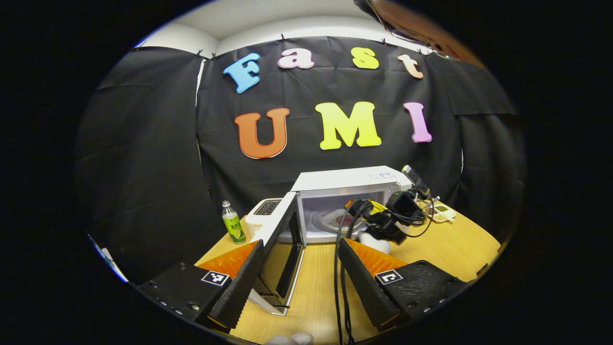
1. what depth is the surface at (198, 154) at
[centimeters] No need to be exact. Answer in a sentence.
The camera sees the surface at (198, 154) at a depth of 71 cm.
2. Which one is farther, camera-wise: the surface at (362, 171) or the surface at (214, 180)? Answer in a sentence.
Between the surface at (214, 180) and the surface at (362, 171), the one that lies farther from the camera is the surface at (214, 180).
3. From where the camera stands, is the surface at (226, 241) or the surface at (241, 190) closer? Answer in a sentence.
Measured from the camera, the closer of the surface at (226, 241) and the surface at (241, 190) is the surface at (226, 241).
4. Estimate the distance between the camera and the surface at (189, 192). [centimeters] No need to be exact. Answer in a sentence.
The depth at the surface at (189, 192) is 65 cm.
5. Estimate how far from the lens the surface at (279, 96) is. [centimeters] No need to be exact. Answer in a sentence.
From the lens, the surface at (279, 96) is about 75 cm away.
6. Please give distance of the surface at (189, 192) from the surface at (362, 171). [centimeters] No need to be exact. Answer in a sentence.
The distance from the surface at (189, 192) to the surface at (362, 171) is 87 cm.
